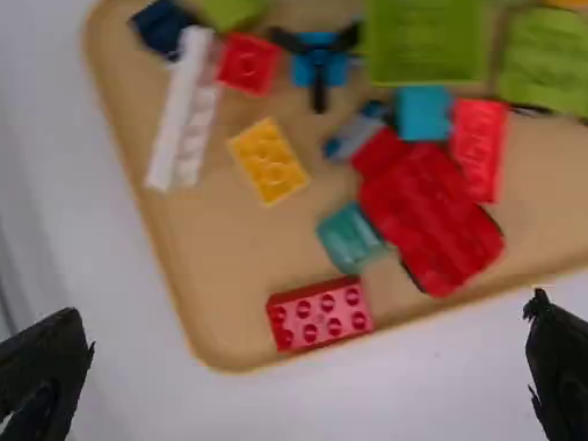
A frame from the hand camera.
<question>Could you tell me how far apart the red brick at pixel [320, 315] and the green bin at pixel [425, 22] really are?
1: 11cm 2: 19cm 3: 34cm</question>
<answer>2</answer>
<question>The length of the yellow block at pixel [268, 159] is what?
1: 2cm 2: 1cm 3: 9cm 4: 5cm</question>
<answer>4</answer>
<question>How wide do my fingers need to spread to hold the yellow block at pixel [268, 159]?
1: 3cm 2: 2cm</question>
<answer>1</answer>
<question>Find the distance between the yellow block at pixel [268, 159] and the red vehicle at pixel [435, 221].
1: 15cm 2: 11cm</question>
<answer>2</answer>
